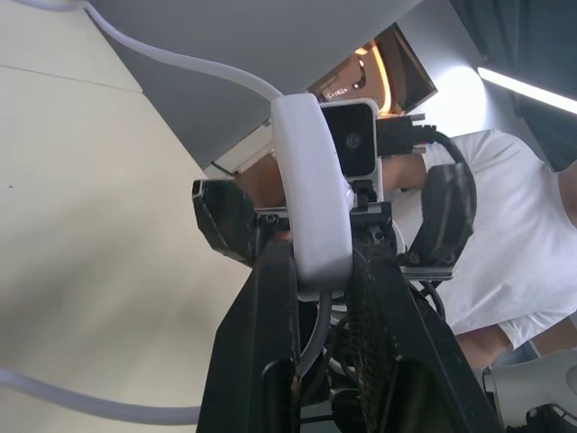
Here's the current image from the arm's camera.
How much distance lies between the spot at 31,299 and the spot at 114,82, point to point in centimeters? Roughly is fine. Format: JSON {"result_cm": 40}
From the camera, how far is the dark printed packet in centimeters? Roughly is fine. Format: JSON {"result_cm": null}
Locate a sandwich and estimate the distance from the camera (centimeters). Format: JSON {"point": null, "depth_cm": null}
